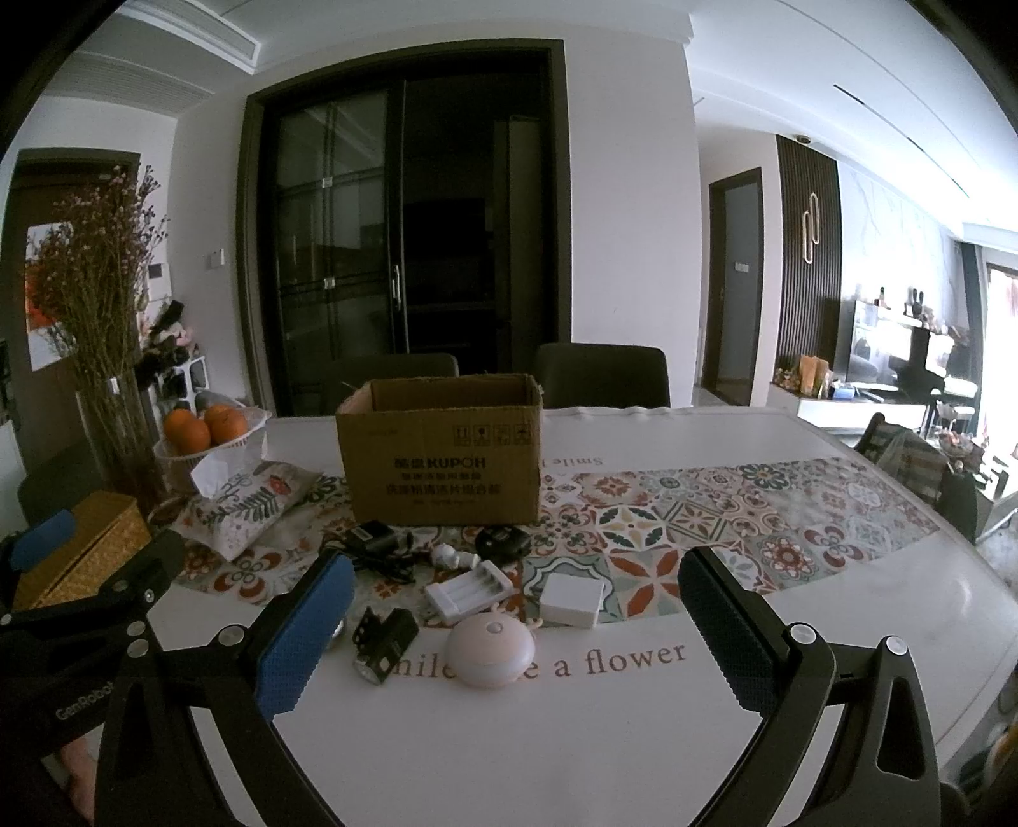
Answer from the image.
Prompt: If the floral tissue pouch were moved halfway toward the round pink-white puck, would it then be left of the round pink-white puck in the camera's view?
Response: yes

Prompt: Which side of the frame should the arm head for if it wants to avoid the floral tissue pouch: left or right?
Response: right

